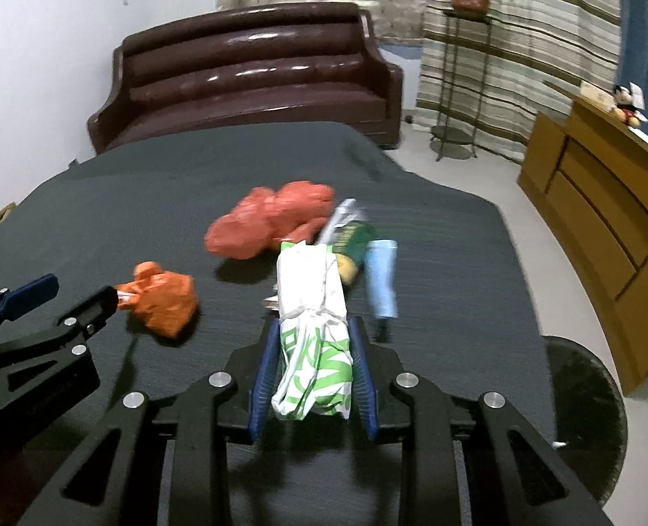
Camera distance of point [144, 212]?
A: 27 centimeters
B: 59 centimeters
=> A: 27 centimeters
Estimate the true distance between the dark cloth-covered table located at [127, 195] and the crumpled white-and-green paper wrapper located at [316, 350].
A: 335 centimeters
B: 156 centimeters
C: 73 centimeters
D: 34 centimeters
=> D: 34 centimeters
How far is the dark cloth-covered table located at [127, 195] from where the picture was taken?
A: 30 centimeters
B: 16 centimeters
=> A: 30 centimeters
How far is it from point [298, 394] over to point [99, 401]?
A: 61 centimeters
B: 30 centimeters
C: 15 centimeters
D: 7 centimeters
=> C: 15 centimeters
